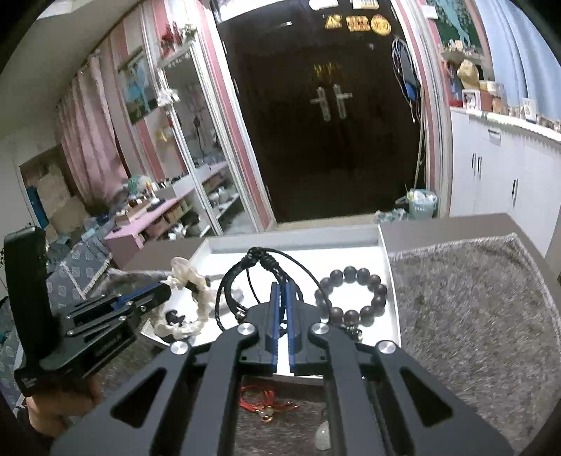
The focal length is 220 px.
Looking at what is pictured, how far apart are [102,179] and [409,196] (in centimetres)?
316.5

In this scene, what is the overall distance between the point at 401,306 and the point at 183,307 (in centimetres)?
32.2

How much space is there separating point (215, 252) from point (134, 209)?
126.7 cm

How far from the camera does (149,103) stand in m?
1.330

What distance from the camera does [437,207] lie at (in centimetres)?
134.5

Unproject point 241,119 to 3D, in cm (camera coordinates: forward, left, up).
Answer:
(156.5, 32.4, 90.0)

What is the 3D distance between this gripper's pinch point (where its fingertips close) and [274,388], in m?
0.139

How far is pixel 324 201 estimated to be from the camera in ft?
6.121

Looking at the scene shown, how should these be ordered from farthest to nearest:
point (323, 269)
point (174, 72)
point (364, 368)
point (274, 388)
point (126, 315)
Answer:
1. point (174, 72)
2. point (323, 269)
3. point (274, 388)
4. point (126, 315)
5. point (364, 368)

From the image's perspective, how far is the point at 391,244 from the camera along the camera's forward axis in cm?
32.6

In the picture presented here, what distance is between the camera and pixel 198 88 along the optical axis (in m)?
1.274

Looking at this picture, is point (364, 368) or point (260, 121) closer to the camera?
point (364, 368)

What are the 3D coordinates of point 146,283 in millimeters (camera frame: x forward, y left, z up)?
(393, 292, -115)

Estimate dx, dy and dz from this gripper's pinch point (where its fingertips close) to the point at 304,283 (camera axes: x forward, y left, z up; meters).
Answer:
(0.175, -0.032, -0.039)

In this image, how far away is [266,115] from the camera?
1.558 metres

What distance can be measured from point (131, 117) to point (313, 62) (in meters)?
1.642

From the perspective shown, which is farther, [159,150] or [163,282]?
[159,150]

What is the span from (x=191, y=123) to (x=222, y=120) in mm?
344

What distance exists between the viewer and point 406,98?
3.870 ft

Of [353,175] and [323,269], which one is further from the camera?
[353,175]

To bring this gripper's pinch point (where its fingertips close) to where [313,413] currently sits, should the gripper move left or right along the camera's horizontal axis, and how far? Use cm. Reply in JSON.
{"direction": "right", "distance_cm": 3.0}

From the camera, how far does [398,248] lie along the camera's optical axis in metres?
0.311

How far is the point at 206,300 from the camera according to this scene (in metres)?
0.203

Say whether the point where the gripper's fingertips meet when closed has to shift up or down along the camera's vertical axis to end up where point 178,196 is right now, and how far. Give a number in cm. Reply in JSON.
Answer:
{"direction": "up", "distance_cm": 29.3}

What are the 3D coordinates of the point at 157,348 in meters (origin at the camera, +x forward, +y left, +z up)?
(0.250, 0.186, -0.176)

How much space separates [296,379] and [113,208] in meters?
2.818

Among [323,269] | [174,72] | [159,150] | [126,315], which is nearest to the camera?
[126,315]
